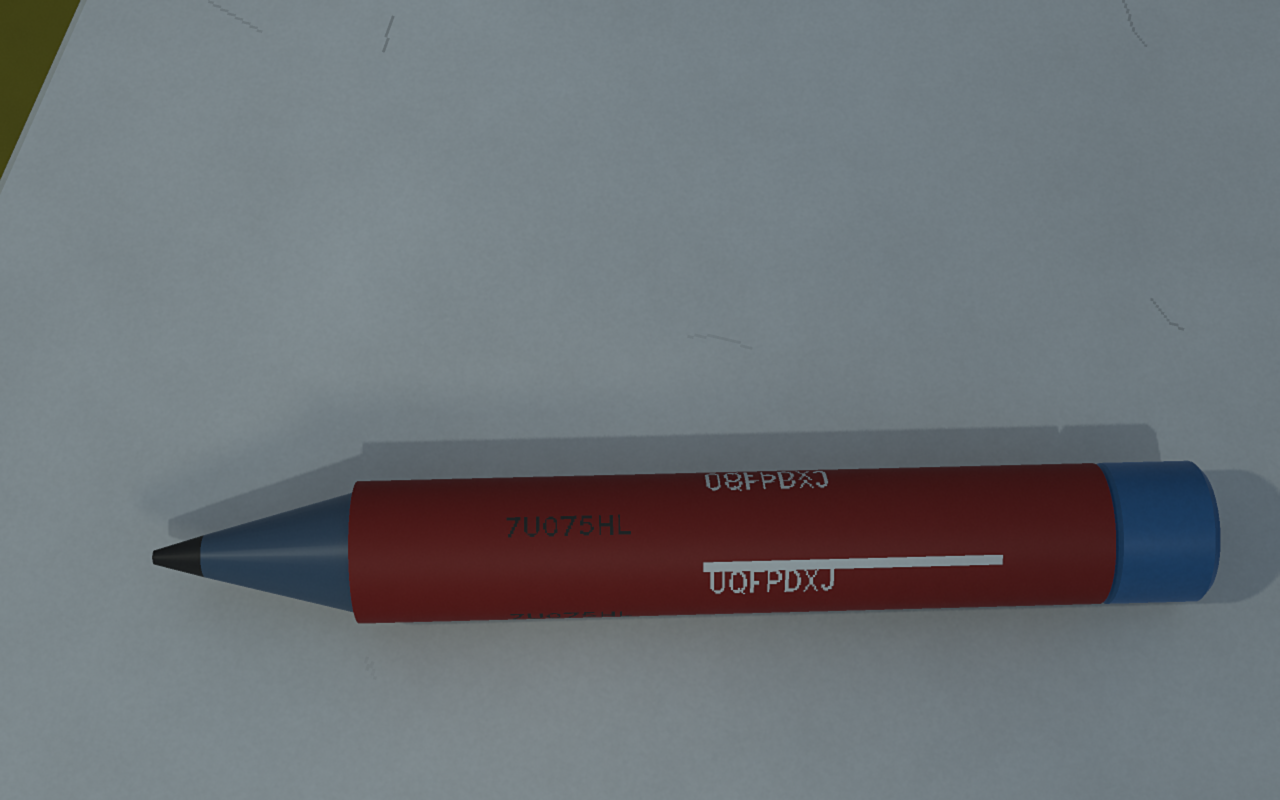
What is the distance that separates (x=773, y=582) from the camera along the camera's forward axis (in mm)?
214

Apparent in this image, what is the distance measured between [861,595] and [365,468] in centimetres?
7.0

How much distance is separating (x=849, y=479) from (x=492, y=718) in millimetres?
56

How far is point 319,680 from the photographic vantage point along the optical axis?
22.4cm

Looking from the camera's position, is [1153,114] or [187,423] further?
[1153,114]

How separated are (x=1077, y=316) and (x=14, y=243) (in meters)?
0.154

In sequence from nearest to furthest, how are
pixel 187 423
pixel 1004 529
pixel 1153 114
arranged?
pixel 1004 529, pixel 187 423, pixel 1153 114

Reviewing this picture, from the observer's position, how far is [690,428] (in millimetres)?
238

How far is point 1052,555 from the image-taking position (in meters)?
0.214

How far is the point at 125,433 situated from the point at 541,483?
6.2 centimetres

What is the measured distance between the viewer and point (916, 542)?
0.214 meters

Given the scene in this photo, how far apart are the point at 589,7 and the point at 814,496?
9.2 cm

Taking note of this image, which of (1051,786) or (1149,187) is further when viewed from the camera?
(1149,187)

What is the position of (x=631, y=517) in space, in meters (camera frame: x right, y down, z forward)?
(-0.001, 0.015, 0.214)

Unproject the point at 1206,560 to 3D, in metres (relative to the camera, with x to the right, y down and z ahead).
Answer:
(0.071, 0.020, 0.215)

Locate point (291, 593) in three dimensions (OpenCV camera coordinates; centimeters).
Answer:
(-4.4, 2.5, 21.8)

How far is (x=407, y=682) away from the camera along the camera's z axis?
0.224 m

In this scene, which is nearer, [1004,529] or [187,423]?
[1004,529]

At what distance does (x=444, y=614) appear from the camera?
21.7 centimetres

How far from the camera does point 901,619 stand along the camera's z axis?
8.99 inches

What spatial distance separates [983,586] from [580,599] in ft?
0.167

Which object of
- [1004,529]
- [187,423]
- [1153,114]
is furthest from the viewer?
[1153,114]

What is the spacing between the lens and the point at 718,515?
0.703 ft
